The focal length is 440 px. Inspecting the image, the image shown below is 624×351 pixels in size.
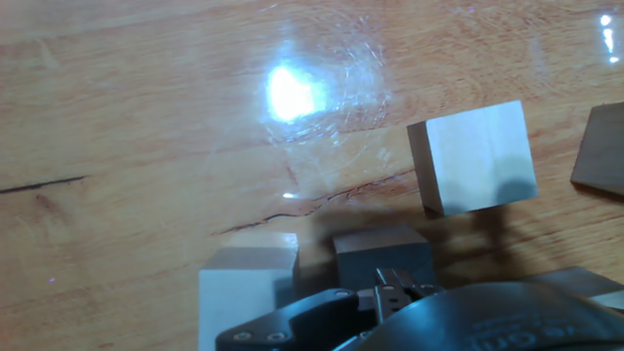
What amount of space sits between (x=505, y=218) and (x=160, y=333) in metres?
0.273

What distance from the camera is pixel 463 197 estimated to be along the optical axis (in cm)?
27.1

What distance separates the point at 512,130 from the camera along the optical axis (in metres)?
0.268

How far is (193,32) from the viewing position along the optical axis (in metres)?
0.319

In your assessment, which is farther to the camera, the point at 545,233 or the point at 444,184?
the point at 545,233

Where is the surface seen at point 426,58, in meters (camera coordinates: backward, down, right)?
(-0.322, -0.086, 0.079)

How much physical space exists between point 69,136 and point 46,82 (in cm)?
4.2

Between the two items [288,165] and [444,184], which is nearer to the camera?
[444,184]

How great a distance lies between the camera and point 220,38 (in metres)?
0.320

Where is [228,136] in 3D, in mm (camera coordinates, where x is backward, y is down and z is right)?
(-325, -30, -66)

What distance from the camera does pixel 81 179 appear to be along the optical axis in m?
0.326

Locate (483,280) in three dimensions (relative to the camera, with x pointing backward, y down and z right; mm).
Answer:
(-333, 78, 124)

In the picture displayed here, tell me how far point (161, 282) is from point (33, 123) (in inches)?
5.85

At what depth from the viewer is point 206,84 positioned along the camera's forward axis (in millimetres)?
322

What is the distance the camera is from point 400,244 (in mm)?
270

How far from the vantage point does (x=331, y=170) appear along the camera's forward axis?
327 millimetres

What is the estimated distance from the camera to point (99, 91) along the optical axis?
1.056 feet

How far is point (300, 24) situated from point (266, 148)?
93mm

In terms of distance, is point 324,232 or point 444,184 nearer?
point 444,184

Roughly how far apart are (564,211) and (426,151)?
131mm

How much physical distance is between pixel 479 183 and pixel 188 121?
20.6 centimetres
